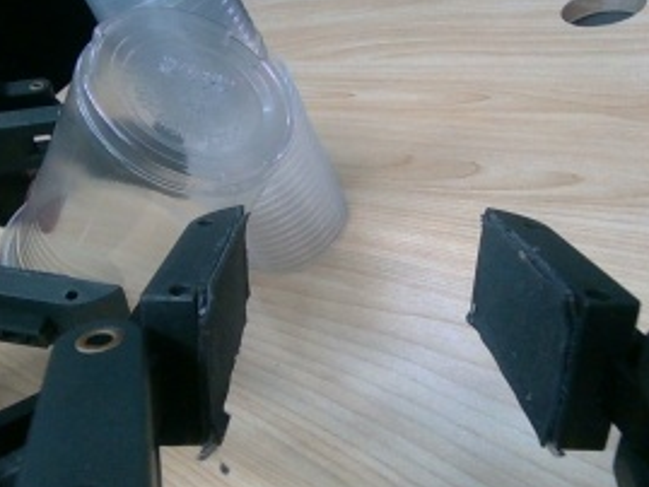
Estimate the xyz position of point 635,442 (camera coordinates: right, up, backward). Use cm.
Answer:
(4.0, -2.6, -6.9)

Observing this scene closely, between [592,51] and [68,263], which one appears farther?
[592,51]

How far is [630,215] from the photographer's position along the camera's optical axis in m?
0.235

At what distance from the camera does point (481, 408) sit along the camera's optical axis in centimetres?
20.1

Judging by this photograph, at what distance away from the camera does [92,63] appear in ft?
0.374

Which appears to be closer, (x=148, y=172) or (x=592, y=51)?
(x=148, y=172)

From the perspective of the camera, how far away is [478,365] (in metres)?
0.213

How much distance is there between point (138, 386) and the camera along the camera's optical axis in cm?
6.0

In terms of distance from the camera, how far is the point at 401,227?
0.276 m

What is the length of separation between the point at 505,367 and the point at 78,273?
0.112 meters

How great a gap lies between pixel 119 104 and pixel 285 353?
0.522ft

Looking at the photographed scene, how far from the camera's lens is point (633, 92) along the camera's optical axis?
0.934ft

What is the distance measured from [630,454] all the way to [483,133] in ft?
0.843

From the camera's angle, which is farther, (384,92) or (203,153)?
(384,92)

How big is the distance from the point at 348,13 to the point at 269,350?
0.352 meters

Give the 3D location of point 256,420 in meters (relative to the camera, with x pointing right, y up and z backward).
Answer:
(-0.030, -0.077, -0.230)

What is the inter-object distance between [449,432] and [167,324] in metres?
0.156

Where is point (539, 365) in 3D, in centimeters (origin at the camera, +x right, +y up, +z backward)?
(3.2, -1.8, -8.1)

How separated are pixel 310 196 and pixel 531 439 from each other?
14.2 cm

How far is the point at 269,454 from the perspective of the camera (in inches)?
8.55

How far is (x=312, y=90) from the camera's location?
0.403 meters

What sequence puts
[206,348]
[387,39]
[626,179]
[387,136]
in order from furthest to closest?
1. [387,39]
2. [387,136]
3. [626,179]
4. [206,348]

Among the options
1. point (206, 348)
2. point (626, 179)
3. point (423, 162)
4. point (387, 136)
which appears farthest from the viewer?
point (387, 136)
